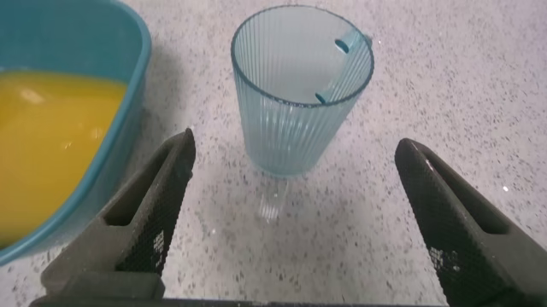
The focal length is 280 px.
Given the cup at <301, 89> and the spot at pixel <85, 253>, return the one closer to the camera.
spot at pixel <85, 253>
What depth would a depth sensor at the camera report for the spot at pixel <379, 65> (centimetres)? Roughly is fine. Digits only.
32
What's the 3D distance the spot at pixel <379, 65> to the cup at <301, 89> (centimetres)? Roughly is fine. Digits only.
13
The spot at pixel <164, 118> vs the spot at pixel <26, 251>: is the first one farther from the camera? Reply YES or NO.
YES
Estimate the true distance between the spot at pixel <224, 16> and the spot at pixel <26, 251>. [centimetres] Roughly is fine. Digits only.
30
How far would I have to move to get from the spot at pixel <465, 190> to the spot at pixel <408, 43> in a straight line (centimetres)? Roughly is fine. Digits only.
31
